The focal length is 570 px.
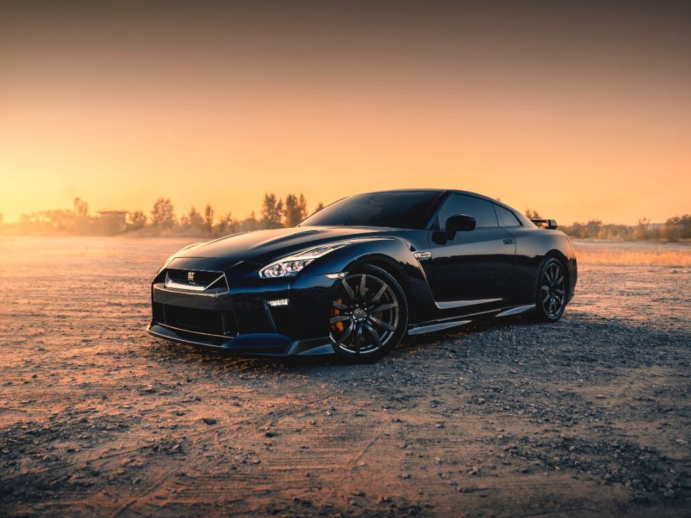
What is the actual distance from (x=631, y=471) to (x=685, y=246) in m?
34.1

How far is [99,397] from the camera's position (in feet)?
12.3

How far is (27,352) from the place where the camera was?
201 inches

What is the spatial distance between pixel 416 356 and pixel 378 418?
1742 mm

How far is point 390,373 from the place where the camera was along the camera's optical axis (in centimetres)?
440

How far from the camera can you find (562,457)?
2801 mm

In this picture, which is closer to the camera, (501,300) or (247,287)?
(247,287)

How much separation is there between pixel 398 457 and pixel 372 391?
3.77 feet

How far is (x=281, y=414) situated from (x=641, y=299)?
771 cm

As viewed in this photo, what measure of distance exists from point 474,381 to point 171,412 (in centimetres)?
216

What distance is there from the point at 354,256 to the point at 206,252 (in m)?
1.32

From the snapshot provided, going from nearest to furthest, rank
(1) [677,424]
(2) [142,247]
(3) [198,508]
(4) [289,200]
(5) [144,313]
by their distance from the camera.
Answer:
(3) [198,508], (1) [677,424], (5) [144,313], (2) [142,247], (4) [289,200]

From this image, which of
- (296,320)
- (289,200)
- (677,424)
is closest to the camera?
(677,424)

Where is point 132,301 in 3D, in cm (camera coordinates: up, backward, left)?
(-66, -871, 332)

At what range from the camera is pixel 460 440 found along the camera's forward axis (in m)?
3.03

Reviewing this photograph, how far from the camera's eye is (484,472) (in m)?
2.63

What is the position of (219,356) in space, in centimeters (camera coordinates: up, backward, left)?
(-86, -497, 112)

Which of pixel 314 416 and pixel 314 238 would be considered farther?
pixel 314 238

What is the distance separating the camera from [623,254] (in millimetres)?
22696

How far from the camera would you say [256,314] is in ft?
14.1

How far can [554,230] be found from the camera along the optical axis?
7258mm

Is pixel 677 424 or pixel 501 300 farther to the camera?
pixel 501 300

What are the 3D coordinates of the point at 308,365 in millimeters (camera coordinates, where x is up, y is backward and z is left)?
(-882, -4684, 306)
